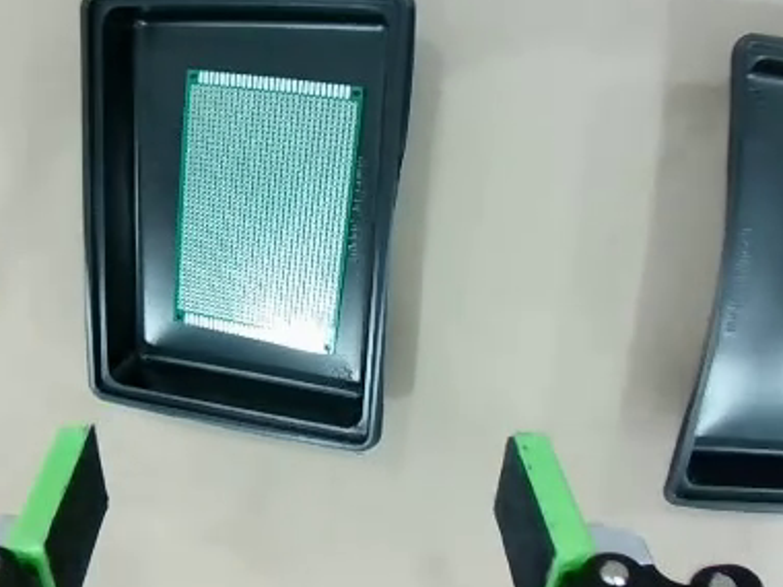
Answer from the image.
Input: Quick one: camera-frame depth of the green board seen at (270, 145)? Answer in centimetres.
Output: 31.6 cm
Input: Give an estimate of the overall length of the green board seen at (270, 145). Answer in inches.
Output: 4.7 in
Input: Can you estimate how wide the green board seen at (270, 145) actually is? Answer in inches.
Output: 3.1 in
